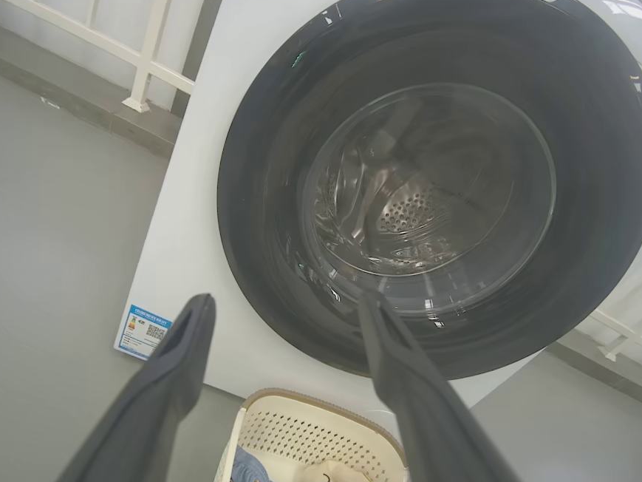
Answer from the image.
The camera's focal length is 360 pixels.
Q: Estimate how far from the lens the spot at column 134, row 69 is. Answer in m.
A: 1.035 m
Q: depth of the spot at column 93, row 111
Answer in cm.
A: 103.3 cm
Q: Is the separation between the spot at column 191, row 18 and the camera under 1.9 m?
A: yes
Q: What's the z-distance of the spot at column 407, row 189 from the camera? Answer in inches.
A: 18.2 in
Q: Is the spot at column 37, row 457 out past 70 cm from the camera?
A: no
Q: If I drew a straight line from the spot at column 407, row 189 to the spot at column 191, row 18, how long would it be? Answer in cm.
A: 79.6 cm
